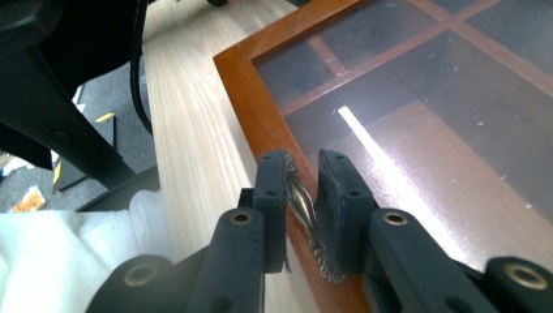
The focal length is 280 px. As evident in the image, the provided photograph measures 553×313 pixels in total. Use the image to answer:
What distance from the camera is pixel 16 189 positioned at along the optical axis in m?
1.362

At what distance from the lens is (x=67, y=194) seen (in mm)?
1241

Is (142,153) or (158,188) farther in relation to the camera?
(142,153)

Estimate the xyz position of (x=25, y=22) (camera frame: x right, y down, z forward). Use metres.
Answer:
(-0.223, -0.119, 0.252)

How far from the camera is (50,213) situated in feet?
0.989

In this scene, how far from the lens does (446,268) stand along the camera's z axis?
0.178 ft

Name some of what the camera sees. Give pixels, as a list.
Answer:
- ornate silver metal handle [307,215]

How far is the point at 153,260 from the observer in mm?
59

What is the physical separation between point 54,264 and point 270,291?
0.223 meters

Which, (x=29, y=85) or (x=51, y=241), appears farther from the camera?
(x=29, y=85)

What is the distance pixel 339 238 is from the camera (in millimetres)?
79

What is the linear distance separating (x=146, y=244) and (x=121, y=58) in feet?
4.034

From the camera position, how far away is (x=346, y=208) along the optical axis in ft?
0.250

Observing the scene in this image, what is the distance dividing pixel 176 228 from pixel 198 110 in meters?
0.110

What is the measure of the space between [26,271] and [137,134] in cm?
114.5

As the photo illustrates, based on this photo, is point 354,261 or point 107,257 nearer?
point 354,261

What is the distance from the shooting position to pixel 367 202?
0.249 feet

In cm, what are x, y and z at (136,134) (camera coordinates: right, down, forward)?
(-64.6, -9.8, 130.6)
